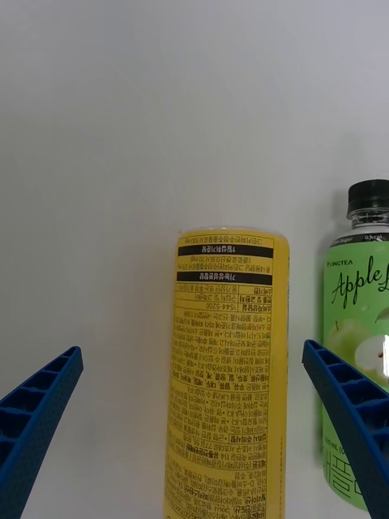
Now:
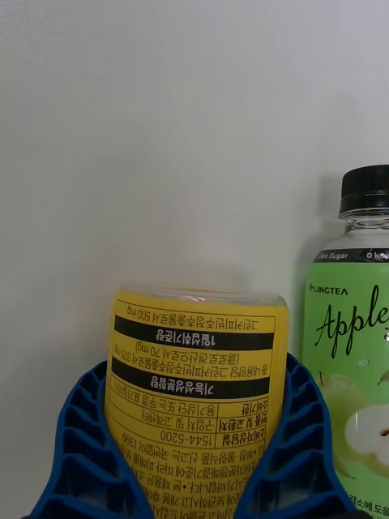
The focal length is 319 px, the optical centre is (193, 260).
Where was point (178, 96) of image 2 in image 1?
[235, 136]
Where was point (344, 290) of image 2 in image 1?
[350, 261]
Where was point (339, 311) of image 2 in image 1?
[348, 275]
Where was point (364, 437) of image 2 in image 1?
[367, 359]
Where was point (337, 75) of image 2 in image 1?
[343, 120]
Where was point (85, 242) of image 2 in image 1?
[178, 228]
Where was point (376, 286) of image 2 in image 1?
[371, 256]
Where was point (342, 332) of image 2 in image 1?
[350, 290]
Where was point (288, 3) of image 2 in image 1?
[307, 75]
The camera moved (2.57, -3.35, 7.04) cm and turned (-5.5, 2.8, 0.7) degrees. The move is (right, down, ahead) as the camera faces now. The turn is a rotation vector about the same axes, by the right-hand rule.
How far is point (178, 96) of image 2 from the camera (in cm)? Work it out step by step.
Match in image 1: (235, 136)
Lens distortion: small
With the camera's turn undone = (235, 136) rotated by (5.5, -2.8, -0.7) degrees = (219, 100)
Disparity in x = 219 - 178 = 41 px
Pixels from centre = 219 - 193 = 26 px
Depth = (focal length * move right - pixels from centre * move ahead) / disparity = (319 * 2.57 - 26 * 7.04) / 41 = (819.83 - 183.04) / 41 = 636.79 / 41 = 15.5 cm
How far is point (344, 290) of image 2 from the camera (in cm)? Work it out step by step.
Match in image 1: (350, 261)
Lens distortion: small
With the camera's turn undone = (350, 261) rotated by (5.5, -2.8, -0.7) degrees = (332, 229)
Disparity in y = 229 - 290 = -61 px
Pixels from centre = 229 - 260 = -31 px
Depth = (focal length * move down - pixels from centre * move ahead) / disparity = (319 * (-3.35) - (-31) * 7.04) / (-61) = (-1068.65 - (-218.24)) / (-61) = -850.41 / (-61) = 13.9 cm
